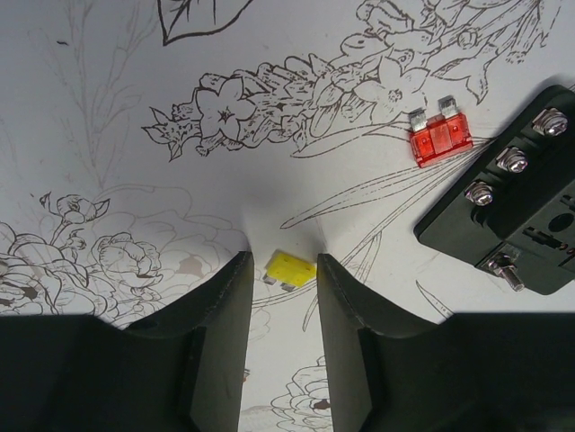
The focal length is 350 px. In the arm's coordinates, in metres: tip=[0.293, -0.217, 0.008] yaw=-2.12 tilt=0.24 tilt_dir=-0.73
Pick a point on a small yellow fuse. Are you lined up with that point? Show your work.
Small yellow fuse: pixel (286, 269)
Spot straight below the gripper: (273, 255)
Error right in the picture ≈ 0.006 m
Error up in the picture ≈ -0.007 m
Picture right, in the arm's axes = (cos(yaw), sin(yaw)) = (cos(-2.12), sin(-2.12)) = (-0.522, -0.853)
Picture up, in the arm's axes = (-sin(yaw), cos(yaw)) = (0.853, -0.522)
Move = error right × picture right + error up × picture up = 0.006 × (-0.522, -0.853) + (-0.007) × (0.853, -0.522) = (-0.009, -0.001) m
Target = tip + move = (0.293, -0.217) + (-0.009, -0.001) = (0.284, -0.218) m
Distance to move = √((-0.009)² + (-0.001)²) = 0.009 m
Lined up (within 0.02 m)? 0.009 < 0.02, so yes
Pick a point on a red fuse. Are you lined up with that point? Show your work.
Red fuse: pixel (440, 137)
Spot straight below the gripper: (273, 255)
Error right in the picture ≈ 0.056 m
Error up in the picture ≈ 0.056 m
Picture right, in the arm's axes = (cos(yaw), sin(yaw)) = (cos(-2.12), sin(-2.12)) = (-0.522, -0.853)
Picture up, in the arm's axes = (-sin(yaw), cos(yaw)) = (0.853, -0.522)
Move = error right × picture right + error up × picture up = 0.056 × (-0.522, -0.853) + 0.056 × (0.853, -0.522) = (0.019, -0.077) m
Target = tip + move = (0.293, -0.217) + (0.019, -0.077) = (0.312, -0.294) m
Distance to move = √(0.019² + (-0.077)²) = 0.079 m
Lined up (within 0.02 m)? 0.079 ≥ 0.02, so no
